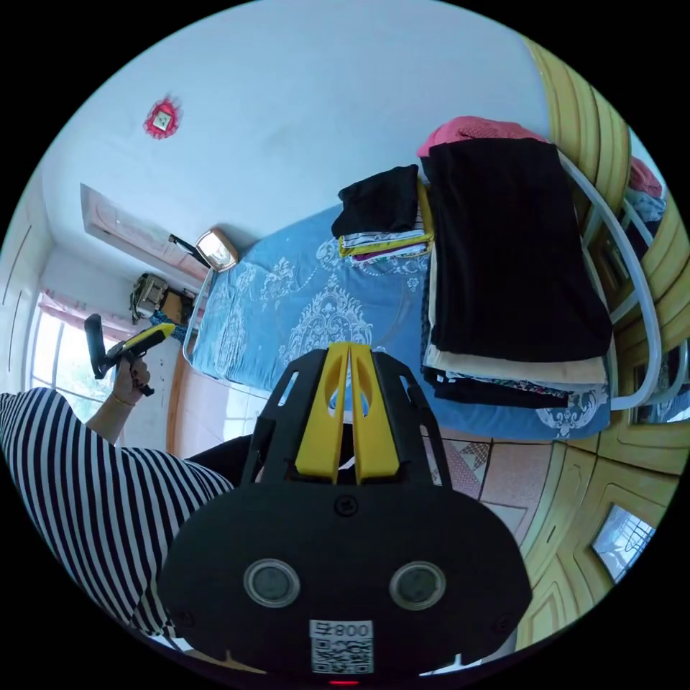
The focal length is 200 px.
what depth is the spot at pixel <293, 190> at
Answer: About 80.5 centimeters.
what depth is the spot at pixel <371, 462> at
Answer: About 6.0 centimeters.
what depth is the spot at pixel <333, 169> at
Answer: About 67.8 centimeters.
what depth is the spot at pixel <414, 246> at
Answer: About 55.0 centimeters.
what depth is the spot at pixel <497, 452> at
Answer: About 63.4 centimeters.
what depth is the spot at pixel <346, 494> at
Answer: About 4.7 centimeters.
